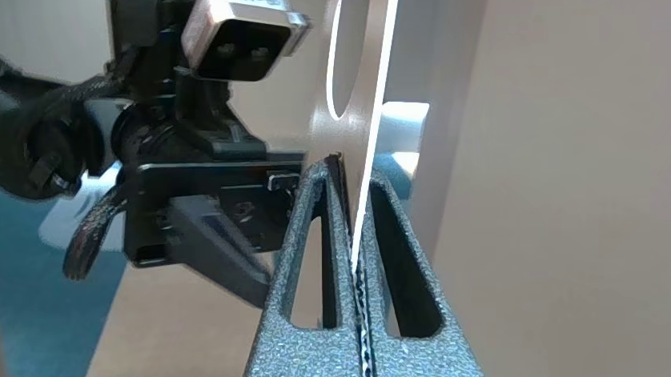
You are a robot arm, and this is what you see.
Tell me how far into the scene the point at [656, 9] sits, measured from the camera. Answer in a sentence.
The point at [656, 9] appears at a camera distance of 0.373 m.
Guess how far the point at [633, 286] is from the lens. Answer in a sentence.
The estimated depth of the point at [633, 286] from the camera is 0.375 m.
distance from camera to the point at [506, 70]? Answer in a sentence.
The scene depth at the point at [506, 70] is 0.635 m.
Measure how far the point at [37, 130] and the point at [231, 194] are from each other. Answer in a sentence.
distance from the point at [37, 130] to the point at [231, 194] is roughly 0.120 m
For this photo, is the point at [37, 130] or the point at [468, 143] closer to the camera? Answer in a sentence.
In the comparison between the point at [37, 130] and the point at [468, 143], the closer to the camera is the point at [37, 130].
